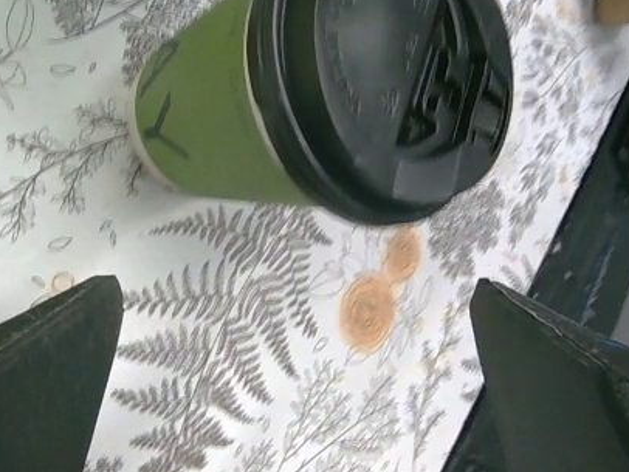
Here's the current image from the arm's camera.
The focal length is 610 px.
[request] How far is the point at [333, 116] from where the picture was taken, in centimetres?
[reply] 14.4 centimetres
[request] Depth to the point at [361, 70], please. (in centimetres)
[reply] 15.0 centimetres
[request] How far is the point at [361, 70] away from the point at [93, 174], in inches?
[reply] 4.7 inches
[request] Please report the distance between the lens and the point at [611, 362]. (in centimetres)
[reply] 9.3 centimetres
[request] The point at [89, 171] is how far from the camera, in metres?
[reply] 0.221 metres
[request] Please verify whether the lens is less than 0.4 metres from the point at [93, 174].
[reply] yes
